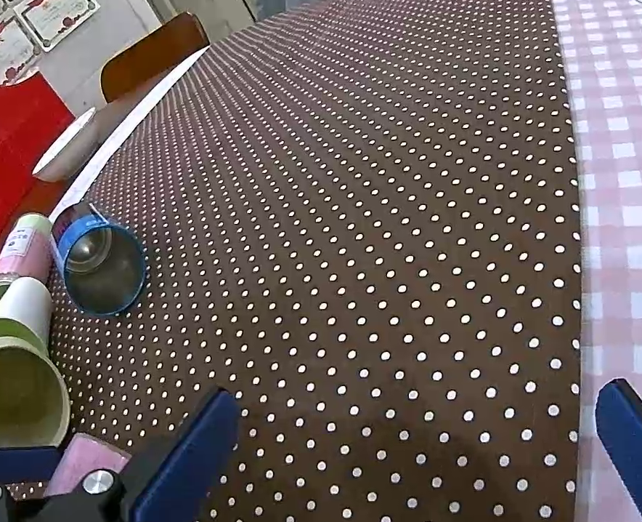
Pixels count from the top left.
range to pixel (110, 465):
6 in
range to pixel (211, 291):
11 in
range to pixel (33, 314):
13 in
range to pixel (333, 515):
6 in
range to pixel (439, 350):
7 in
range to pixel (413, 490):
6 in
